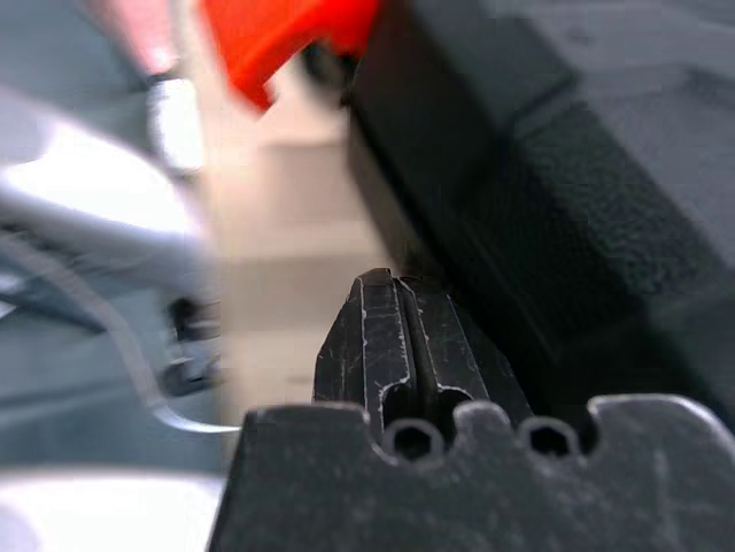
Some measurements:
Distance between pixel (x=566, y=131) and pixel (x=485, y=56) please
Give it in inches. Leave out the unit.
0.7
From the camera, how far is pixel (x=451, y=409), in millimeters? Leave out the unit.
62
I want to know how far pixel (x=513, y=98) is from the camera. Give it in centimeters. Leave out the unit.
7.4
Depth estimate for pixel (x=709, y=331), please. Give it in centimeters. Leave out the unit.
6.3
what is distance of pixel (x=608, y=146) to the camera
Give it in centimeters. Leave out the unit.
6.9
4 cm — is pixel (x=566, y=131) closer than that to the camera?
no
